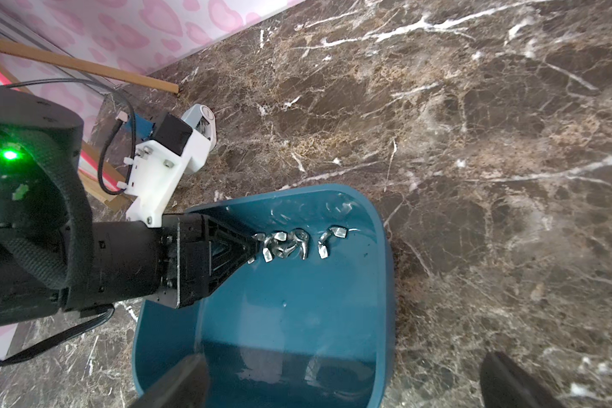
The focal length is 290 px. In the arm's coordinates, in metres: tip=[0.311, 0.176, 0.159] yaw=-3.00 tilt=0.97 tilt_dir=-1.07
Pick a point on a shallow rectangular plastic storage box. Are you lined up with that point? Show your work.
Shallow rectangular plastic storage box: pixel (292, 331)
Spot straight below the gripper: (426, 359)
Gap right in the picture ≈ -0.120 m
Gap up in the picture ≈ 0.019 m
Picture right, in the arm's axes = (cos(yaw), sin(yaw)) = (cos(-3.00), sin(-3.00)) = (-0.990, -0.141)
Picture up, in the arm's axes = (-sin(yaw), cos(yaw)) = (0.141, -0.990)
Move = gap right × picture right + gap up × picture up = -0.120 × (-0.990, -0.141) + 0.019 × (0.141, -0.990) = (0.121, -0.002) m
Goal = tip + move = (0.311, 0.176) + (0.121, -0.002) = (0.432, 0.174) m
Distance to move = √(0.121² + (-0.002)²) = 0.121 m
Lined up (within 0.02 m)? 0.121 ≥ 0.02, so no
